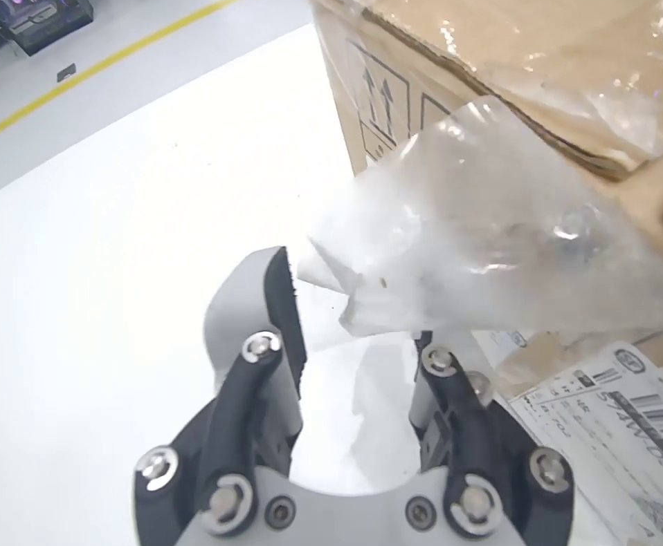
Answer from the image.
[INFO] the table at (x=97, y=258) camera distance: 30 centimetres
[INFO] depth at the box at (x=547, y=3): 8 centimetres
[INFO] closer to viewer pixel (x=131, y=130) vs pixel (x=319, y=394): pixel (x=319, y=394)
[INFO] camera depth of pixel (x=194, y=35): 169 centimetres
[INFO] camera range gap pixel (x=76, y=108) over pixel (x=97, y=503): 141 centimetres
